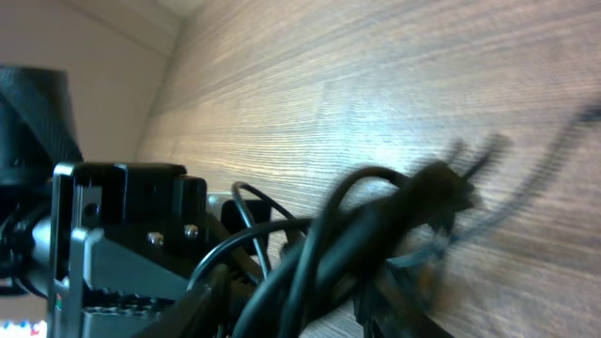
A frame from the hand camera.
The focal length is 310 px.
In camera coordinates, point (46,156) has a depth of 17.0 centimeters.
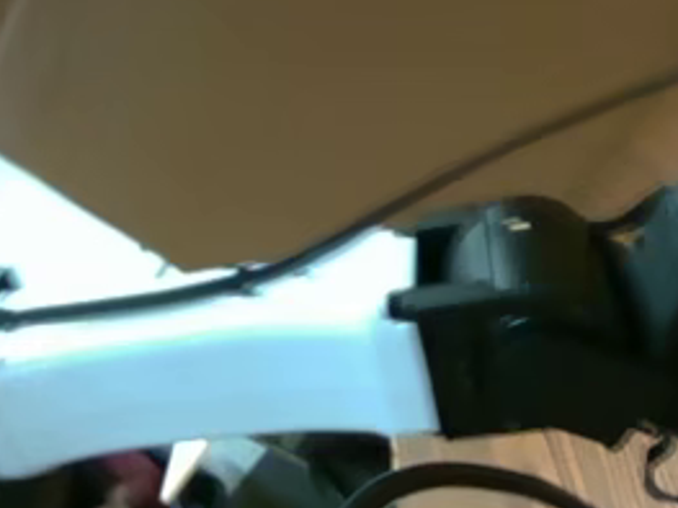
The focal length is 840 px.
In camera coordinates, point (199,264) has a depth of 96.0 centimeters.
